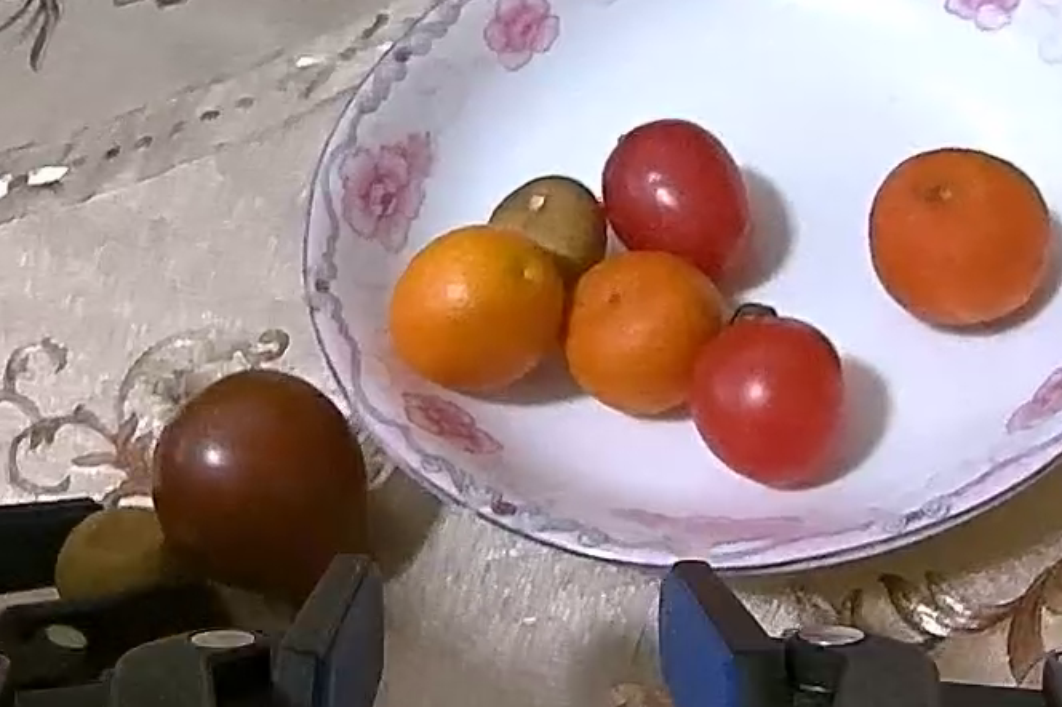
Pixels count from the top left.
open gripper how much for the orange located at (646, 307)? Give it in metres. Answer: 0.025 m
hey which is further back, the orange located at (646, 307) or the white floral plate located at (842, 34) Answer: the white floral plate
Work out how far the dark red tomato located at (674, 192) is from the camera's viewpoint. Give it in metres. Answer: 0.226 m
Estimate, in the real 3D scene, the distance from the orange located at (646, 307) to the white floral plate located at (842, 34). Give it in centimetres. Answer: 10.2 cm
